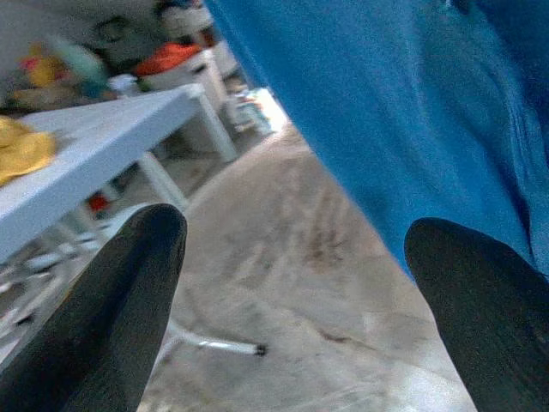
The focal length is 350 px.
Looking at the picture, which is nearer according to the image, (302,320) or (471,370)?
(471,370)

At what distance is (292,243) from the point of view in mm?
1219

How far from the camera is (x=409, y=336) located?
2.787 feet

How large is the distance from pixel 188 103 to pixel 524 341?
1.924ft

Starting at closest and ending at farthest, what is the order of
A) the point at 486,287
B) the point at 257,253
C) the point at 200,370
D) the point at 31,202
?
the point at 486,287 → the point at 31,202 → the point at 200,370 → the point at 257,253

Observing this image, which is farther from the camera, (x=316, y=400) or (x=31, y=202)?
(x=316, y=400)

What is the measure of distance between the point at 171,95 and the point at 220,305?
0.748 metres

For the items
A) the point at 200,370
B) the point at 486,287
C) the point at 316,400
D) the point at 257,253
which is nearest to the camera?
the point at 486,287

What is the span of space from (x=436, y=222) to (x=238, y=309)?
3.473 feet

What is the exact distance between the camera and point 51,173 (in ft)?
1.491

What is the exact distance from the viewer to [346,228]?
3.884 feet

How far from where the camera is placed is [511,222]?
5.55 inches

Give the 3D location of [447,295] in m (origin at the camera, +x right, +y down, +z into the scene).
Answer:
(0.039, 0.021, 0.081)

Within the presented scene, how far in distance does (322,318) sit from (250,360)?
0.727ft

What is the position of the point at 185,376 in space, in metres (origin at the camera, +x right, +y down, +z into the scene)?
(-0.259, 0.481, 0.970)

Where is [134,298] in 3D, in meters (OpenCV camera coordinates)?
(-0.027, 0.018, 0.066)

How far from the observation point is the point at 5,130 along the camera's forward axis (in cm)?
49.0

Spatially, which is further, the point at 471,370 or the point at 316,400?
the point at 316,400

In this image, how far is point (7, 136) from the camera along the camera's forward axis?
1.612 feet

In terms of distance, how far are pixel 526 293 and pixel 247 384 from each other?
95.0 centimetres

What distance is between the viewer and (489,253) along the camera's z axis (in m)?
0.072

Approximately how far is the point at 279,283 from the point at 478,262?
41.74 inches

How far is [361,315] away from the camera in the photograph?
3.026 ft
